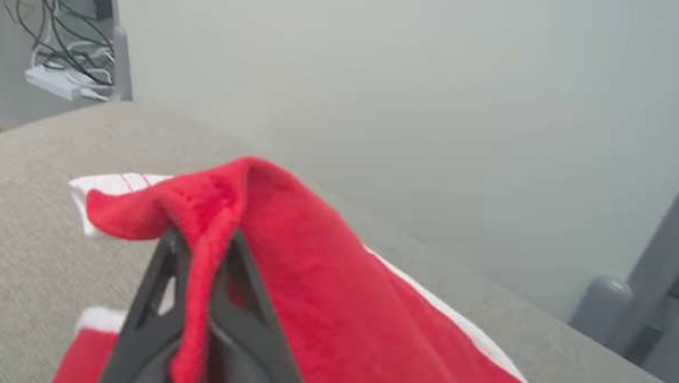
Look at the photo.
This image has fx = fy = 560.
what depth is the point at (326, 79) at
776 millimetres
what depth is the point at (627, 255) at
624 millimetres
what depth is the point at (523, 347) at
372 millimetres
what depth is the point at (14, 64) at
1328 millimetres
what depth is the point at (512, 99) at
630 millimetres
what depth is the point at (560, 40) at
578 millimetres
